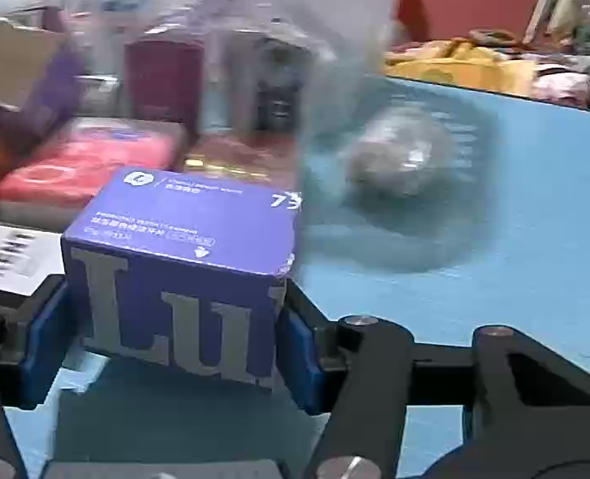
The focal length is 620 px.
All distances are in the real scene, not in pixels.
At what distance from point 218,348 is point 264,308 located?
14 millimetres

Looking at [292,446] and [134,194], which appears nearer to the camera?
[134,194]

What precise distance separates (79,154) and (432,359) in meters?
0.17

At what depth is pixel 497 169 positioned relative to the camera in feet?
0.98

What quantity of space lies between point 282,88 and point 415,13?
2.63 metres

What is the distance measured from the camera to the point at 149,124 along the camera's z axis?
0.25 m

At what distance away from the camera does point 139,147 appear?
232mm

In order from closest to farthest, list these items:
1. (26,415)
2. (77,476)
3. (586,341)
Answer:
1. (77,476)
2. (26,415)
3. (586,341)

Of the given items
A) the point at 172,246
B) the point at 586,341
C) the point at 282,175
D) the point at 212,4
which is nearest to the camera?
the point at 172,246

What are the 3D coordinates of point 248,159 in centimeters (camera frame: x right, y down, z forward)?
(-1.8, -3.1, 24.2)

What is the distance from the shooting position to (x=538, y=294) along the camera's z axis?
0.696 ft

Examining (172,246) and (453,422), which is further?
(453,422)

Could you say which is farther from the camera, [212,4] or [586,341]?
[212,4]

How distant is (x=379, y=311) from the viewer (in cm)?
20.1

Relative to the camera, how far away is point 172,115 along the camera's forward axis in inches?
10.33

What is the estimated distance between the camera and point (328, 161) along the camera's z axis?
0.971ft

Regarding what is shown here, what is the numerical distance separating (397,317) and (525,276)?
0.06 m

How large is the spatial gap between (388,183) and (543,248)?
0.07 meters

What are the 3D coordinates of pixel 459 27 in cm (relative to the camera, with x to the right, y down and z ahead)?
(78.3, -93.3, 267.4)

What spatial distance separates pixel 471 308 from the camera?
8.05 inches

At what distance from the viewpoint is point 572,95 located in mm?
972

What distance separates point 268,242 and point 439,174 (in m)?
0.19

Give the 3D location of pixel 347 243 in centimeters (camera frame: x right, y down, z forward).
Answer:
(2.0, 0.2, 23.5)
